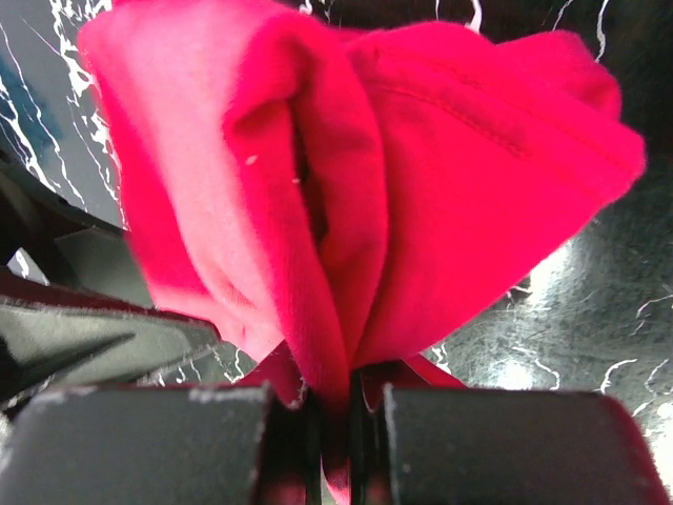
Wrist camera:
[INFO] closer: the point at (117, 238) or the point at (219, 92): The point at (219, 92).
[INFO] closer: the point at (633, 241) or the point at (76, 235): The point at (633, 241).
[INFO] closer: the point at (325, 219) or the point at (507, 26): The point at (325, 219).
